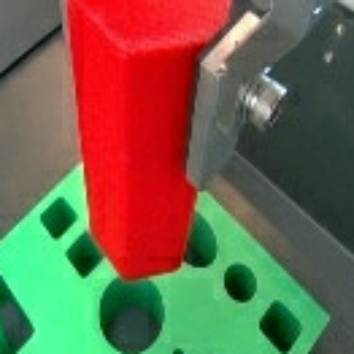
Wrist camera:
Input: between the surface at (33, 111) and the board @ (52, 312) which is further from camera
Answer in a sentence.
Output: Of the surface at (33, 111) and the board @ (52, 312), the camera is farther from the surface at (33, 111).
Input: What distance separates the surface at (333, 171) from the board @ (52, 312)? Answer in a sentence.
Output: The 3D distance between the surface at (333, 171) and the board @ (52, 312) comes to 270 mm.
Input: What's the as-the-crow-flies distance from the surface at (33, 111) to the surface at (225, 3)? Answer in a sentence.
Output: From the surface at (33, 111) to the surface at (225, 3) it is 418 mm.
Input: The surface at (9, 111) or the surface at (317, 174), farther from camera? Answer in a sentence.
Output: Between the surface at (9, 111) and the surface at (317, 174), the object deeper in the scene is the surface at (9, 111).
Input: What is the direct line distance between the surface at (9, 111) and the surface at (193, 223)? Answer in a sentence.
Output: The distance separating the surface at (9, 111) and the surface at (193, 223) is roughly 254 mm.
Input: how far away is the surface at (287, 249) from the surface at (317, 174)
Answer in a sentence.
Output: The real-world distance between the surface at (317, 174) and the surface at (287, 249) is approximately 61 mm.
